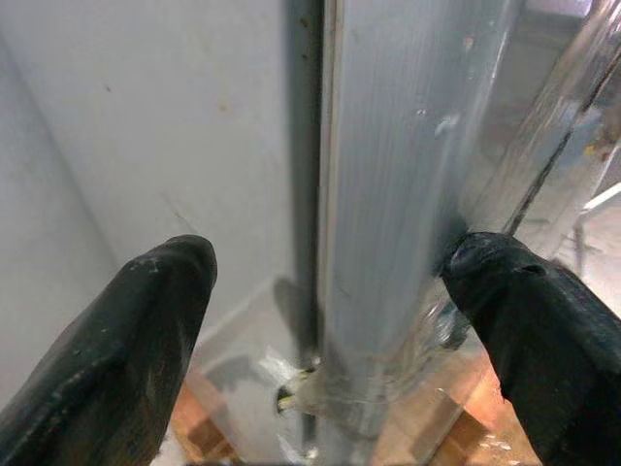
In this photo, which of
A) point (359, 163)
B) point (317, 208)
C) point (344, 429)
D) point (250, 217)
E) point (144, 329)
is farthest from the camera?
point (344, 429)

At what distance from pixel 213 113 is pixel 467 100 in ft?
0.272

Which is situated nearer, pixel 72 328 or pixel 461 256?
pixel 72 328

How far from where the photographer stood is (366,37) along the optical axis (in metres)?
0.070

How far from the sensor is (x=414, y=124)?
7.6 cm

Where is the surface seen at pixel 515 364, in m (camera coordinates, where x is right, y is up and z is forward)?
(0.040, -0.026, 0.077)

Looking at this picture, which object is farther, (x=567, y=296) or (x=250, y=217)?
(x=250, y=217)

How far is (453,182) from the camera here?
3.41 inches

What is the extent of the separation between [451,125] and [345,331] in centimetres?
7.5

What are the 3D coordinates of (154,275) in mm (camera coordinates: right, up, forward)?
(-30, -8, 73)

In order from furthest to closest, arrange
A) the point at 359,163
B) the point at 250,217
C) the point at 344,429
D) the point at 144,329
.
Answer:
the point at 344,429, the point at 250,217, the point at 359,163, the point at 144,329

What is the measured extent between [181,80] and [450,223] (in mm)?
103

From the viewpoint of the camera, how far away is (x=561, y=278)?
72 mm

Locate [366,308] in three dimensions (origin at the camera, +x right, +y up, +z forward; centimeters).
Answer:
(1.5, -2.2, 11.4)

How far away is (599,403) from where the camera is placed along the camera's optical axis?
0.194 feet

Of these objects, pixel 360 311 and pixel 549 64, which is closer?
pixel 549 64

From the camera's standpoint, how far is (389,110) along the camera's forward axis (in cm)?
7.5

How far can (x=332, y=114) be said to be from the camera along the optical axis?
0.083 metres

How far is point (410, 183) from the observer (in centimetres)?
8.3

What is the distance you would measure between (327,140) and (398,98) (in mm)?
20

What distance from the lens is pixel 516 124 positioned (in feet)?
0.309

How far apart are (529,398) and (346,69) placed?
0.072 meters

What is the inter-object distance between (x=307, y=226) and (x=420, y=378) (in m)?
0.094
